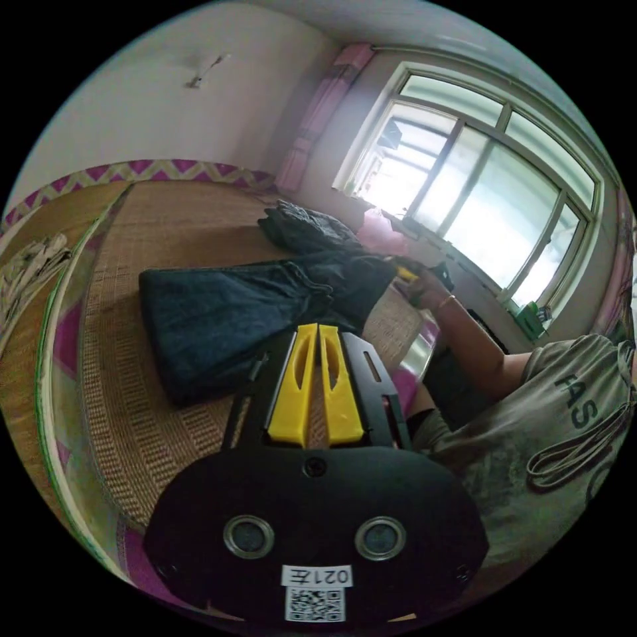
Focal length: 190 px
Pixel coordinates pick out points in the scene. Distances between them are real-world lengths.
Between the spot at pixel 413,472 and the spot at pixel 309,233, the distance is 28.4 inches.
Between the spot at pixel 336,440 and the spot at pixel 456,281, the distance is 65.8 inches.
Between the spot at pixel 348,155 and the spot at pixel 207,470, the distance is 84.1 inches.
The camera is separated from the spot at pixel 309,233 by 25.6 inches.
Relative to the spot at pixel 207,470, the spot at pixel 456,281 is further back by 48.6 inches.
Looking at the spot at pixel 348,155 and the spot at pixel 389,241, the one further back is the spot at pixel 348,155.
